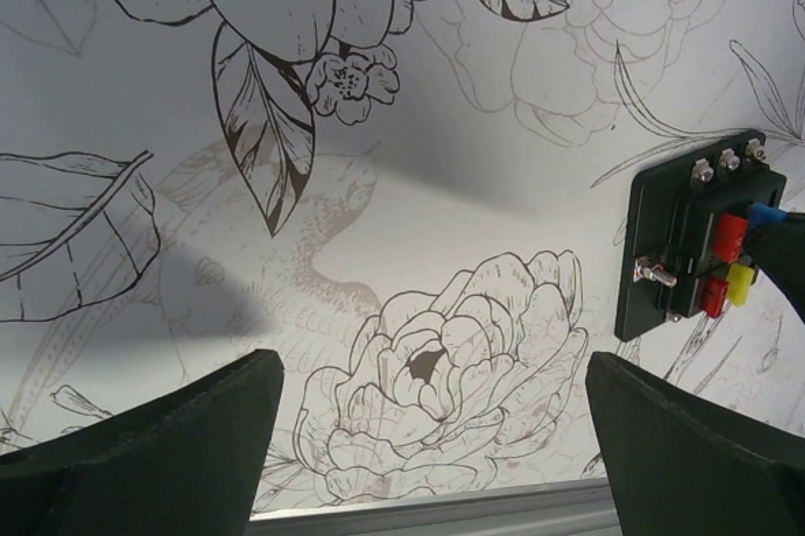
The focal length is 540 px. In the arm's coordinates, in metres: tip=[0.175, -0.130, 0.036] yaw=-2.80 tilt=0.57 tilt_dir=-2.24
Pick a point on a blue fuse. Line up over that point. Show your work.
Blue fuse: at (762, 213)
Spot straight below the gripper: (368, 301)
Error right in the image: about 0.157 m
Error up in the image: about 0.009 m
Image right, in the arm's axes = (cos(yaw), sin(yaw)) = (cos(-2.80), sin(-2.80)) = (-0.942, -0.335)
Image up, in the arm's axes = (-sin(yaw), cos(yaw)) = (0.335, -0.942)
Move = error right * image right + error up * image up = 0.157 * (-0.942, -0.335) + 0.009 * (0.335, -0.942) = (-0.145, -0.061) m
Goal = tip + move = (0.175, -0.130) + (-0.145, -0.061) = (0.030, -0.191) m
Length of the move = sqrt((-0.145)^2 + (-0.061)^2) = 0.157 m
Lined up to begin with (within 0.02 m)? 0.157 >= 0.02, so no
